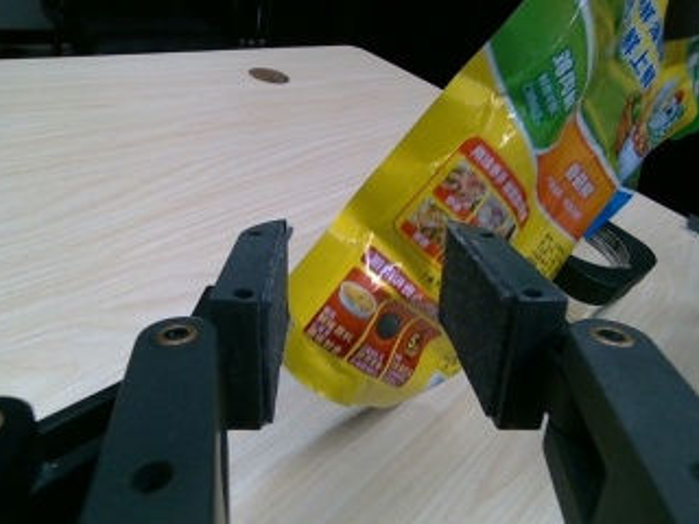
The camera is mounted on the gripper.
* **farther one between point (12, 38) and point (525, 365):** point (12, 38)
* **point (289, 494) range from camera (centimetres):** 19.9
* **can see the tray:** No.
* **bag position in the image:** (483, 186)
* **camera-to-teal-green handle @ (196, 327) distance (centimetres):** Not in view.
